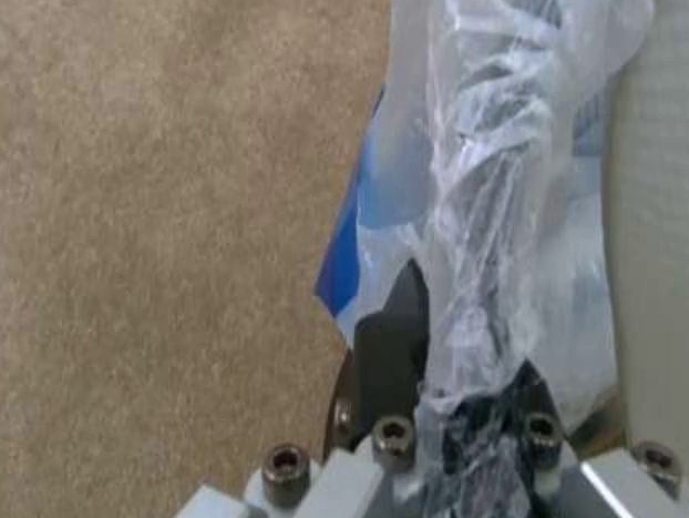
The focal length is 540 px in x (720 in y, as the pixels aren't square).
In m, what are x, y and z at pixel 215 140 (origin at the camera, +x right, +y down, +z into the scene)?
(-0.111, -0.076, 0.482)

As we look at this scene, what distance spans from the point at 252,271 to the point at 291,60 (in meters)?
0.178

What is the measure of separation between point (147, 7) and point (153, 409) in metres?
0.303

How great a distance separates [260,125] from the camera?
0.493 metres

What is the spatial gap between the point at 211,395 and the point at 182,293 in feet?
0.220

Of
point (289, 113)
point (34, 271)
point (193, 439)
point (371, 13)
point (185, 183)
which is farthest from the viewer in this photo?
point (371, 13)

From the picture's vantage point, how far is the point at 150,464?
14.51 inches

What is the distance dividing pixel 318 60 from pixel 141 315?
24.9 centimetres

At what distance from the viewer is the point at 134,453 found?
0.370 metres

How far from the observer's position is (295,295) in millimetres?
430

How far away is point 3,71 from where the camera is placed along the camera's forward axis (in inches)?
19.11

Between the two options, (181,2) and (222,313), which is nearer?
(222,313)

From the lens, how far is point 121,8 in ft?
1.742

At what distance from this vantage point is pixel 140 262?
427 mm

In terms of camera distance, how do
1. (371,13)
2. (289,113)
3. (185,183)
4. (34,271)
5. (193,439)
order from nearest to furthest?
(193,439), (34,271), (185,183), (289,113), (371,13)

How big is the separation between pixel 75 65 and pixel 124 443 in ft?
0.875

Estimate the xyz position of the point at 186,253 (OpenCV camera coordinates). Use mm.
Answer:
(-123, -3, 435)

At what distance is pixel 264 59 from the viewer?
0.526 meters

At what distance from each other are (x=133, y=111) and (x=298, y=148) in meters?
0.143

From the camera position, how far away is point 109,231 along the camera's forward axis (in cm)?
43.5

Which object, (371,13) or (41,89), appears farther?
(371,13)

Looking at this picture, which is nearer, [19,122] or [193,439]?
[193,439]

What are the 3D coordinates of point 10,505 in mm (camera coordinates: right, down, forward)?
(-213, 118, 349)
